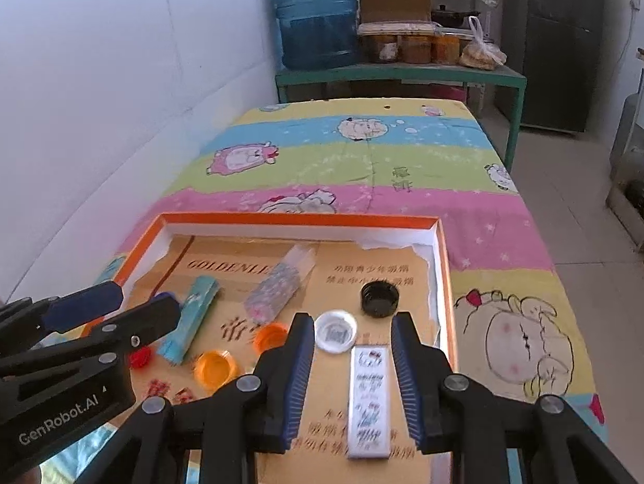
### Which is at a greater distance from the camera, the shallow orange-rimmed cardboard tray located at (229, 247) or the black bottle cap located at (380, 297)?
Looks like the shallow orange-rimmed cardboard tray.

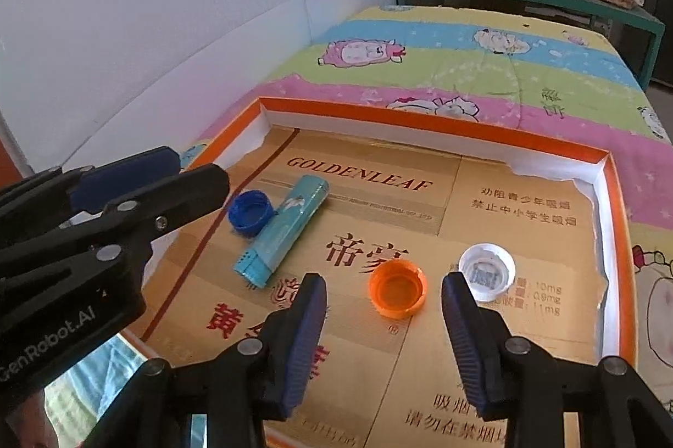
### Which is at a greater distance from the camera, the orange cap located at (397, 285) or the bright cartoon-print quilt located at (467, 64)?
Looks like the bright cartoon-print quilt.

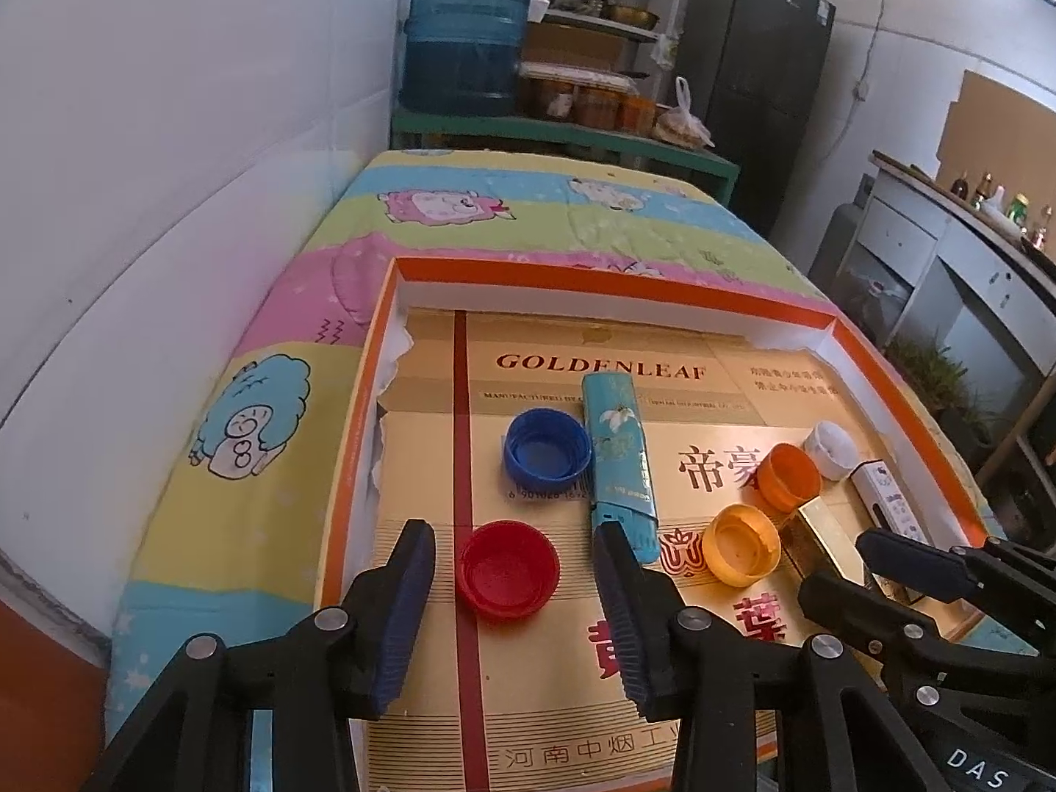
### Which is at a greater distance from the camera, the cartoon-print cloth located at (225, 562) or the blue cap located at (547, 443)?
Looks like the blue cap.

